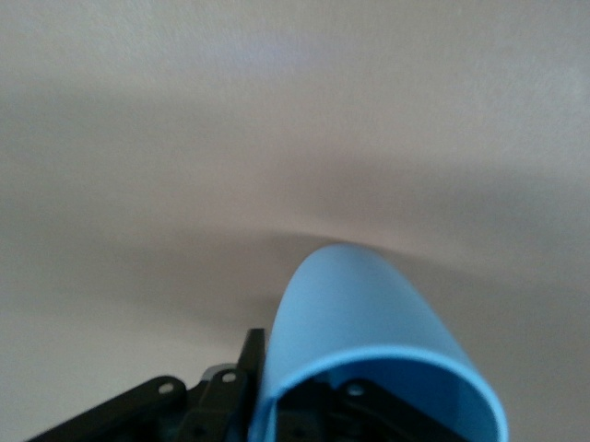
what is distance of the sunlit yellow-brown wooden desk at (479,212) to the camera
I can't see the sunlit yellow-brown wooden desk here.
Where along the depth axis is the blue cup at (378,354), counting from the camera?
0.101 m
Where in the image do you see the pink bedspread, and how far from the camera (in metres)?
The camera can't see the pink bedspread from here.
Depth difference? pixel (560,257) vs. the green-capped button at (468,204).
I'd need a view that shows the green-capped button, and this one doesn't.
